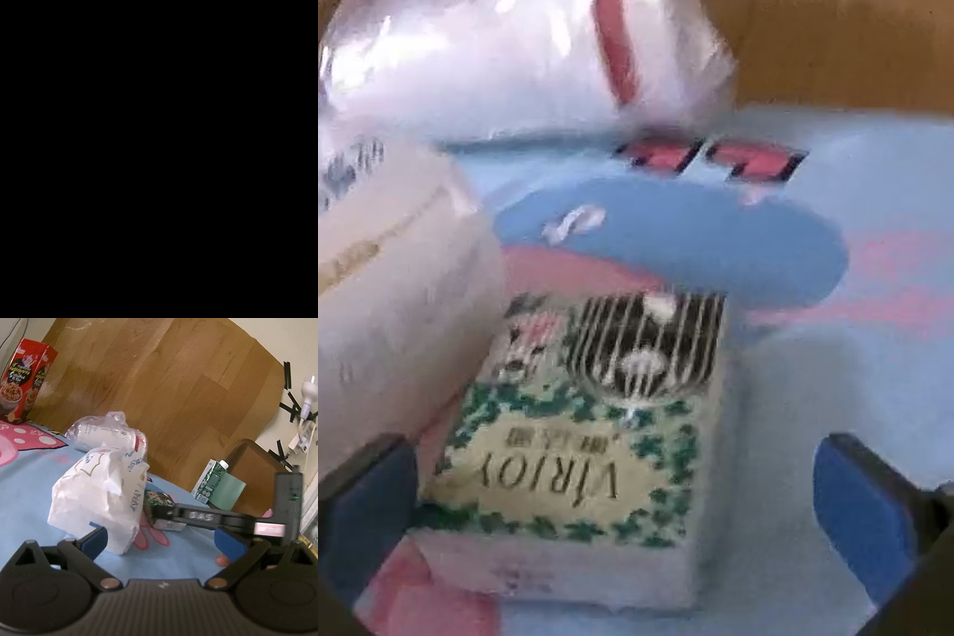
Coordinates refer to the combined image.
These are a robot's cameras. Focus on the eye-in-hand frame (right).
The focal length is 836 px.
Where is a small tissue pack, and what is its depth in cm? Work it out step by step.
Position in the image: (584, 446)
Opposite edges: (447, 429), (727, 457)
Size in the image = √((727 - 447)² + (457 - 429)²) = 281 px
Physical size ≈ 5.6 cm
Depth = focal length · physical size / size in the image = 836 · 5.6 / 281 = 16.7 cm
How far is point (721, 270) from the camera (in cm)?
23.7
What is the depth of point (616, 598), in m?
0.144
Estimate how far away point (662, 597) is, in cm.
14.1
